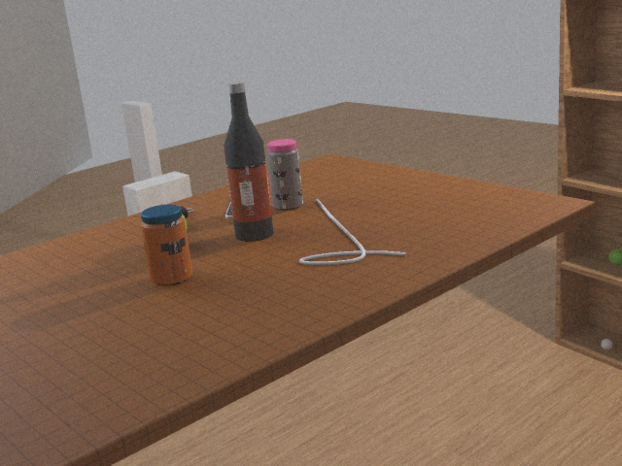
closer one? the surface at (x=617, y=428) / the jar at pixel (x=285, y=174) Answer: The jar at pixel (x=285, y=174) is the nearer one.
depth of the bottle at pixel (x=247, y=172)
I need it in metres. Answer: 1.50m.
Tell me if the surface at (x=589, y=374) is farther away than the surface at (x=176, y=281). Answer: yes
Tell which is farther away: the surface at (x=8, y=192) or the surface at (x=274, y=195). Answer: The surface at (x=8, y=192) is the farther one.
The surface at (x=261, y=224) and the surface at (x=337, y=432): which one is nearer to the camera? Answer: The surface at (x=261, y=224) is closer.
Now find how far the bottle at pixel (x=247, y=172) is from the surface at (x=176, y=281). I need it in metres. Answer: Estimated: 0.26m.
